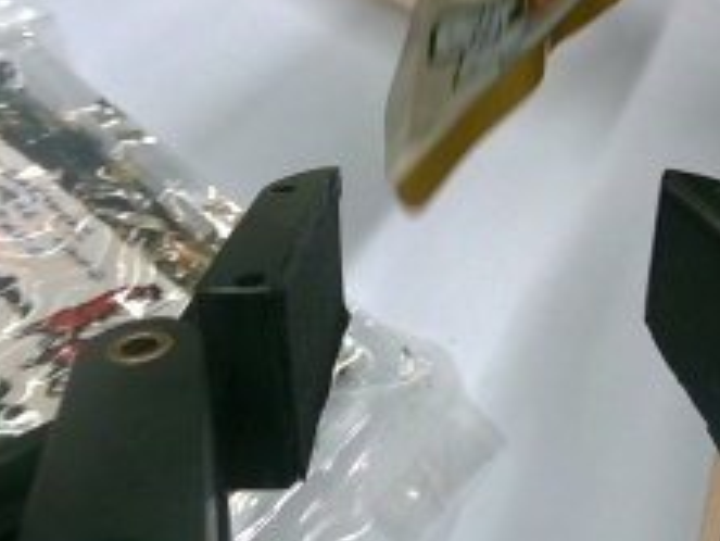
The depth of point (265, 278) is 3.3 in.
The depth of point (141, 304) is 8.7 in.
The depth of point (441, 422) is 8.8 in.
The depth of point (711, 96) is 15.0 in.
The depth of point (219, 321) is 3.2 in.
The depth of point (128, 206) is 9.5 in.
